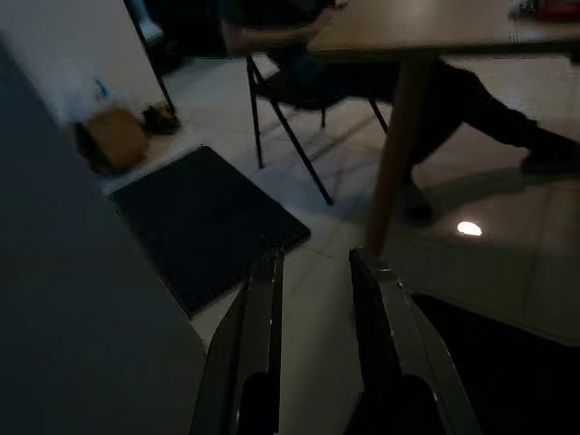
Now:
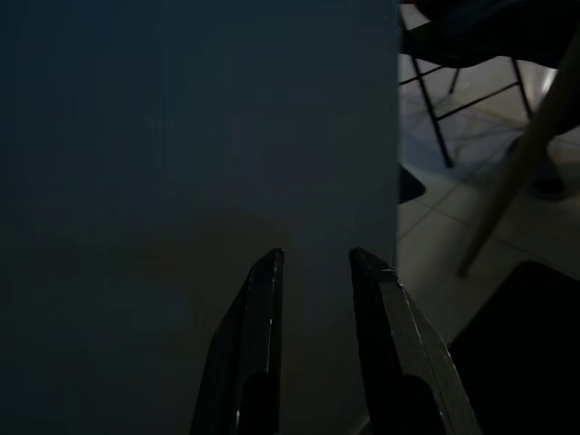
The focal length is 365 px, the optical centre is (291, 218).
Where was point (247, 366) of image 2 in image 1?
on the gripper
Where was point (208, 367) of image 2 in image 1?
on the gripper
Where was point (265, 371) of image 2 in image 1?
on the gripper
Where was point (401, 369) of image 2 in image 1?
on the gripper
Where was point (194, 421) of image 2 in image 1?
on the gripper
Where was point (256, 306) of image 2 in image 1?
on the gripper
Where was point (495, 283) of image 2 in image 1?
hidden
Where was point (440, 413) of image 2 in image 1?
on the gripper
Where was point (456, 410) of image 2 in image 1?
on the gripper
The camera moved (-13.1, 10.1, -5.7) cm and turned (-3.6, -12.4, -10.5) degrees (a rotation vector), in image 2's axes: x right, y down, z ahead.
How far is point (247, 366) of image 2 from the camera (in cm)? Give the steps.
Same point in image 1: it moves with the camera, so can't triangulate
Estimated depth: about 6.8 cm
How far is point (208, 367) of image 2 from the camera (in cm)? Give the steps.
Same point in image 1: it moves with the camera, so can't triangulate
Estimated depth: about 7.2 cm
